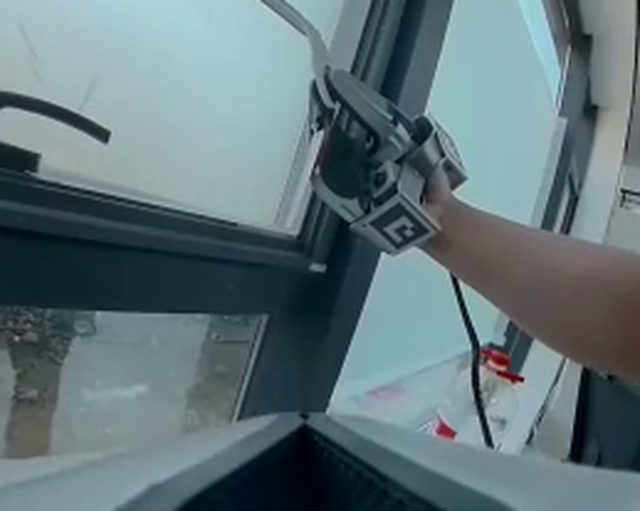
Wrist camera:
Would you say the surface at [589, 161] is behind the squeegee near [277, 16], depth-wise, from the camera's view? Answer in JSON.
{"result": true}
